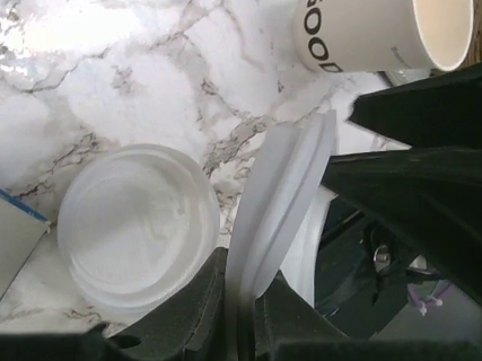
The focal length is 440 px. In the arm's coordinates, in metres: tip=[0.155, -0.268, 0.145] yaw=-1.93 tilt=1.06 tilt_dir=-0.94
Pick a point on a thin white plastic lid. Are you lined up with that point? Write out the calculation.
Thin white plastic lid: at (138, 230)
Going straight down, the gripper lands at: (92, 228)
Offset right in the picture ≈ 0.025 m
Offset up in the picture ≈ -0.002 m
Picture right, in the arm's axes = (cos(yaw), sin(yaw)) = (cos(-1.93), sin(-1.93)) = (-0.352, -0.936)
Picture up, in the arm's axes = (-sin(yaw), cos(yaw)) = (0.936, -0.352)
Move = offset right × picture right + offset up × picture up = 0.025 × (-0.352, -0.936) + (-0.002) × (0.936, -0.352) = (-0.011, -0.023) m
Goal = tip + move = (0.155, -0.268) + (-0.011, -0.023) = (0.144, -0.291) m
Length of the move = √((-0.011)² + (-0.023)²) = 0.025 m
Lined up (within 0.02 m)? 0.025 ≥ 0.02, so no
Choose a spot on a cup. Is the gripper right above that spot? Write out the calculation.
Cup: at (399, 14)
Going straight down, the gripper lands at: (92, 228)
Offset right in the picture ≈ 0.154 m
Offset up in the picture ≈ 0.127 m
Picture right, in the arm's axes = (cos(yaw), sin(yaw)) = (cos(-1.93), sin(-1.93)) = (-0.352, -0.936)
Picture up, in the arm's axes = (-sin(yaw), cos(yaw)) = (0.936, -0.352)
Move = offset right × picture right + offset up × picture up = 0.154 × (-0.352, -0.936) + 0.127 × (0.936, -0.352) = (0.065, -0.189) m
Goal = tip + move = (0.155, -0.268) + (0.065, -0.189) = (0.220, -0.457) m
Length of the move = √(0.065² + (-0.189)²) = 0.200 m
Lined up (within 0.02 m)? 0.200 ≥ 0.02, so no
